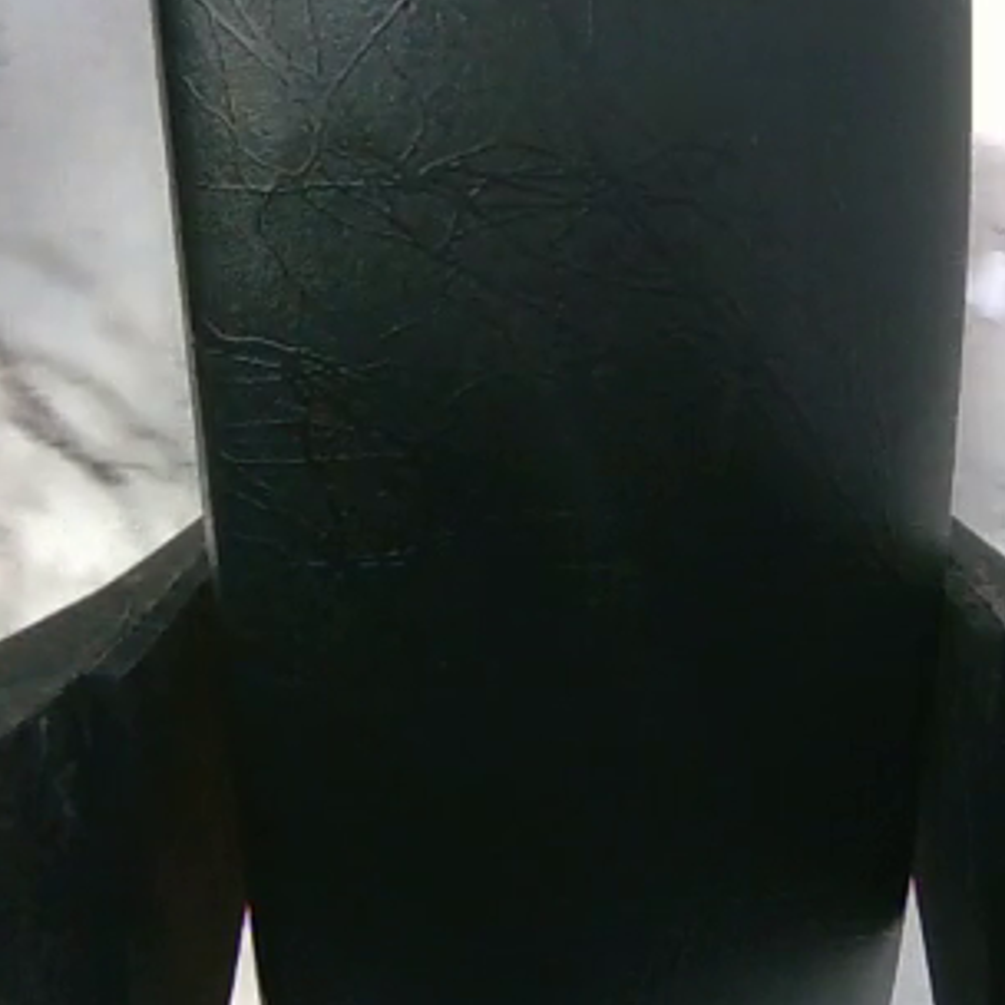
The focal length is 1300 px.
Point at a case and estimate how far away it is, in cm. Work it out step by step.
Position in the image: (563, 213)
Edges: (193, 368), (957, 368)
Apparent size = 957 - 193 = 764 px
Real size ~ 5.9 cm
Distance from the camera = focal length * real size / apparent size = 1300 * 5.9 / 764 = 10.0 cm
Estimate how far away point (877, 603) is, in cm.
10.5
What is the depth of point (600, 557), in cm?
9.8
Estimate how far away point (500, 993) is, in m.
0.106
